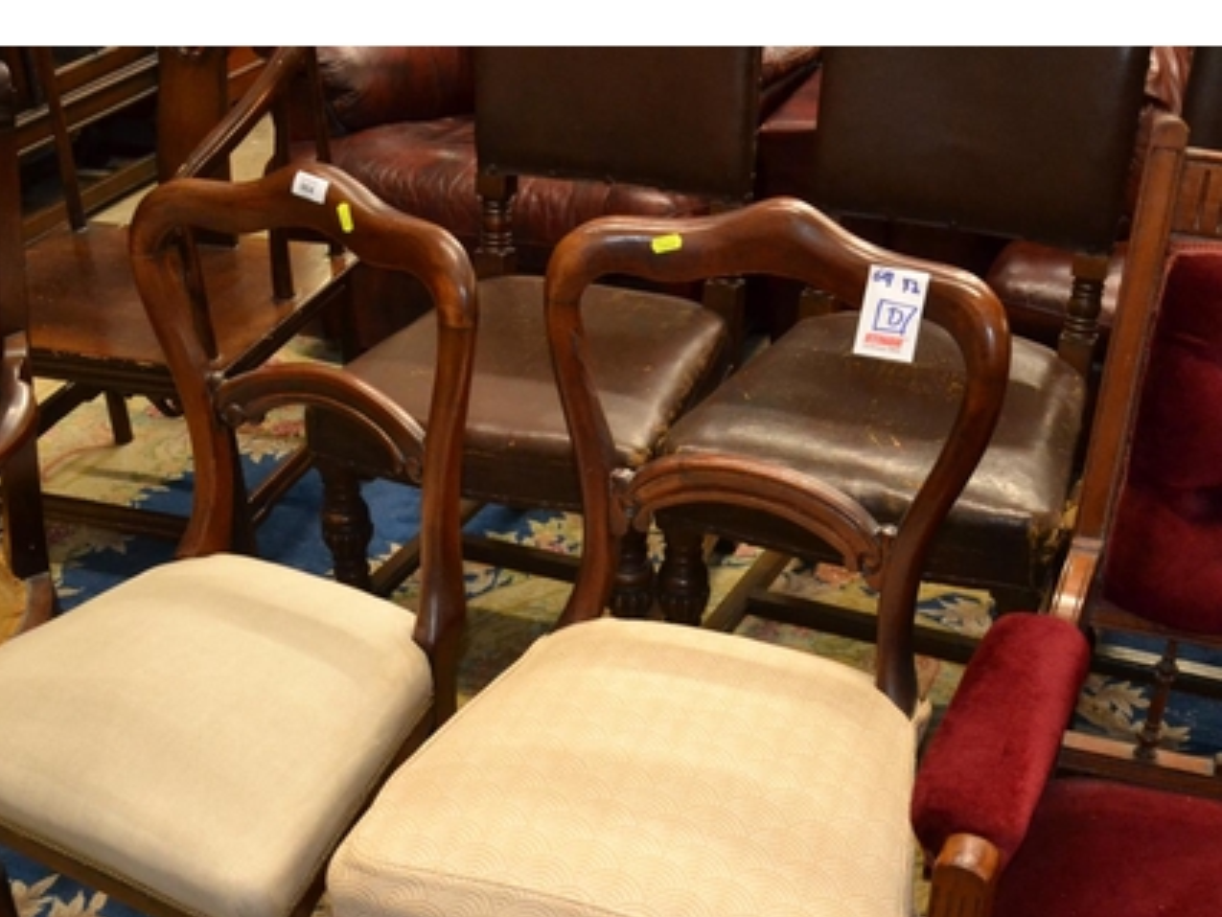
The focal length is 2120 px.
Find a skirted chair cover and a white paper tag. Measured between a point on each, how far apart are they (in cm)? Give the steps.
Skirted chair cover: pixel (651, 898), depth ≈ 166.7 cm
White paper tag: pixel (892, 314), depth ≈ 178.0 cm
Offset in the image plane ≈ 52.2 cm
Depth offset = 178.0 - 166.7 = 11.3 cm
Total distance = √(offset in the image plane² + depth offset²) = √(52.2² + 11.3²) = 53.4 cm
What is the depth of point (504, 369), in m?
2.454
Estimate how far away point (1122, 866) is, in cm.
172.3
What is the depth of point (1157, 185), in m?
1.816
